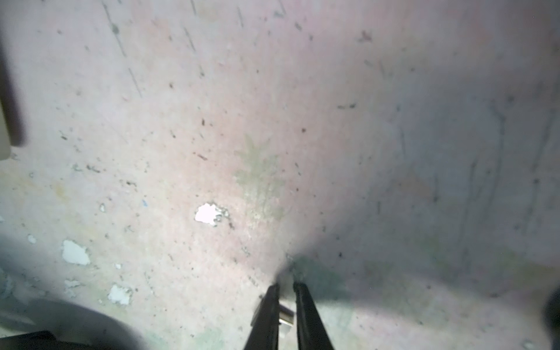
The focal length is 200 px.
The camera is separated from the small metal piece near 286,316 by 4.0 in.
